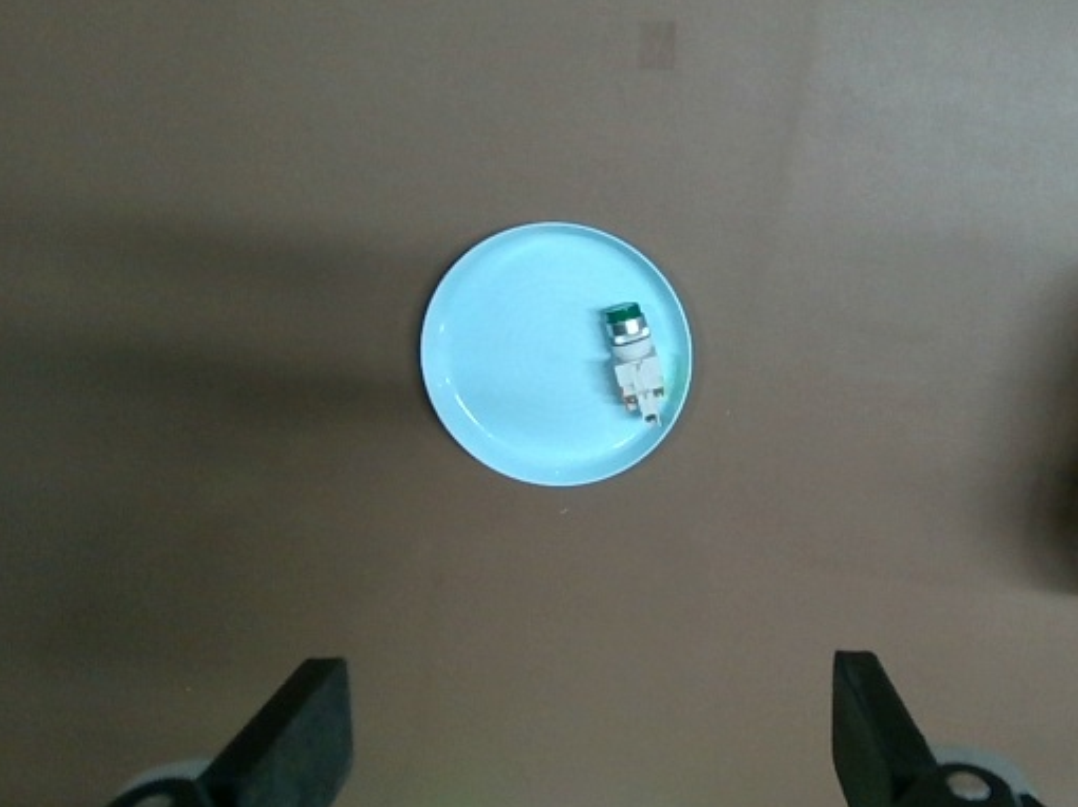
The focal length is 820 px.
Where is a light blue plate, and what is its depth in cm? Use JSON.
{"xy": [516, 360], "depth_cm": 57.2}
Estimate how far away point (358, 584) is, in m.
0.617
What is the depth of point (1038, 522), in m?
0.605
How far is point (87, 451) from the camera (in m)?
0.592
